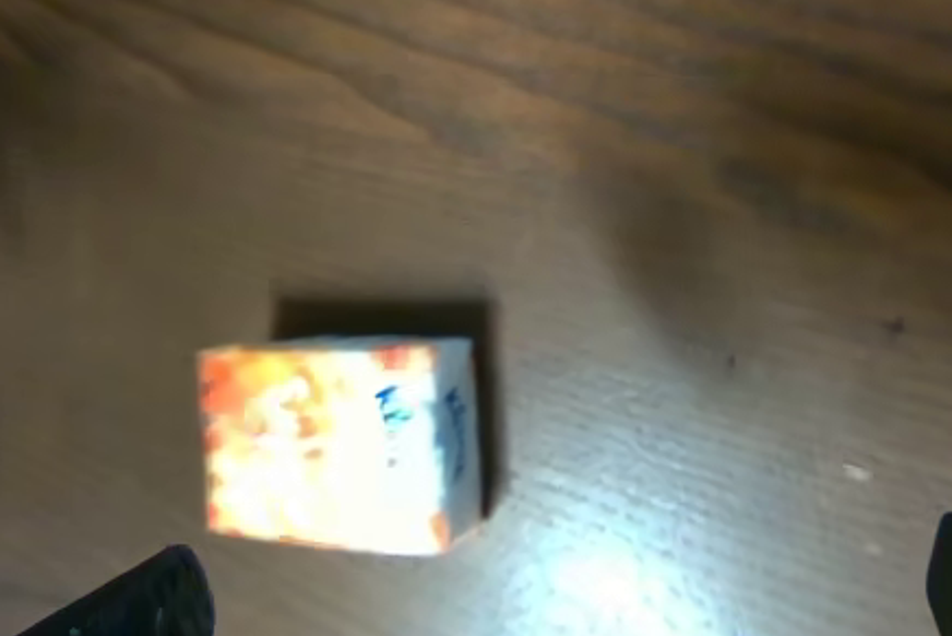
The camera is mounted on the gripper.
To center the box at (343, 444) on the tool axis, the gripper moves 5.2 centimetres to the left and 2.6 centimetres down.
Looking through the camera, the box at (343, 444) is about 17.5 centimetres away.
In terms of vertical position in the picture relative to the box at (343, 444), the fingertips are further down.
